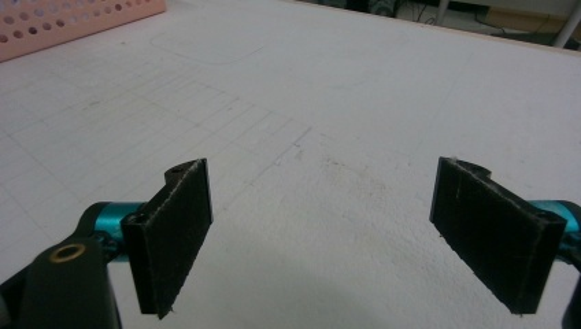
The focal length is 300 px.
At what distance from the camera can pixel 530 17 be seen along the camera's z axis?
1805mm

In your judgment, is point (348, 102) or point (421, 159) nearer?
point (421, 159)

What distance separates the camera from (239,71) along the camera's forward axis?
0.992 ft

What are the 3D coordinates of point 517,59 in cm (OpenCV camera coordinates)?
(23.8, -11.0, 31.0)

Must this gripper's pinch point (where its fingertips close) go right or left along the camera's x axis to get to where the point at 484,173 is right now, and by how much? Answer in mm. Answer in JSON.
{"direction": "right", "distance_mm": 46}

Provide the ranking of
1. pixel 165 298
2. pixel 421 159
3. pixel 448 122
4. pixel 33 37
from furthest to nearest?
pixel 33 37 → pixel 448 122 → pixel 421 159 → pixel 165 298

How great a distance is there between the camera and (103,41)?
0.373 m

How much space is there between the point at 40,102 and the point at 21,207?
0.137m

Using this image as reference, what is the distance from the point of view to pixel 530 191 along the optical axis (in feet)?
0.591

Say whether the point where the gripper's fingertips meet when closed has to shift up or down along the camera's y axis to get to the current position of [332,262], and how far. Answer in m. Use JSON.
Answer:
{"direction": "down", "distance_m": 0.043}

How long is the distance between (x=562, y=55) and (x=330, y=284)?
0.362 meters

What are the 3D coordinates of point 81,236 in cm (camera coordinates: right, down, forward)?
(-4.7, 1.6, 6.6)

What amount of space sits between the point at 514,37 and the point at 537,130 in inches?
84.59

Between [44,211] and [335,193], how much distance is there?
0.575 ft

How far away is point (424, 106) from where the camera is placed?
0.817 ft

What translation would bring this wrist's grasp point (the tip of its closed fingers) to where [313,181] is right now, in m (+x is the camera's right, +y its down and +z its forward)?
(0.006, 0.005, 0.078)

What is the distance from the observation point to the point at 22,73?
0.312 metres

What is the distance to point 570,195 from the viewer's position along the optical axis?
17.7 cm

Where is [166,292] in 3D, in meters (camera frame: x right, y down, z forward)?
(-0.029, 0.030, 0.069)

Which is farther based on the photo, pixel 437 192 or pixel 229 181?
pixel 229 181

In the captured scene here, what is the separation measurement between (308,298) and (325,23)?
36.1 centimetres

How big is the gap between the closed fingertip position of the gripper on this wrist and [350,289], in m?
0.062

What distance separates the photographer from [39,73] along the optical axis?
311mm

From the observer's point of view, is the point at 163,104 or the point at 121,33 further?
the point at 121,33

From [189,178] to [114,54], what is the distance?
34.2cm

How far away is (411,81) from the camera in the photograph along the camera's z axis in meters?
0.280

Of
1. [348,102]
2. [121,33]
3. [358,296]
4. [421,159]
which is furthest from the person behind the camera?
[121,33]
